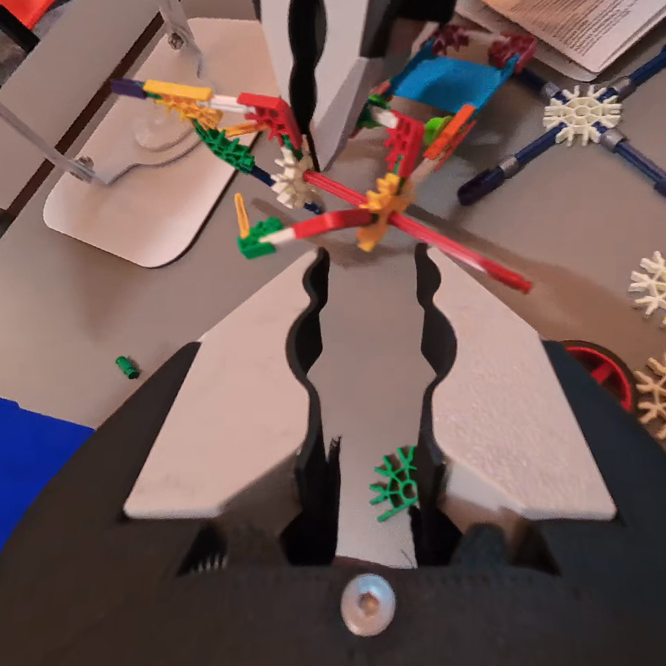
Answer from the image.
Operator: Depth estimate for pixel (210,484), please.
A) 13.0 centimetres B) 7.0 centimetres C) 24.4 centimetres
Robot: B) 7.0 centimetres
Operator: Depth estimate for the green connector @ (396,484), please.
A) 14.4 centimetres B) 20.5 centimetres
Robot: B) 20.5 centimetres
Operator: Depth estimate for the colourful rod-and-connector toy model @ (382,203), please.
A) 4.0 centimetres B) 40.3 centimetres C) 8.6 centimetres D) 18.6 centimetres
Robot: D) 18.6 centimetres
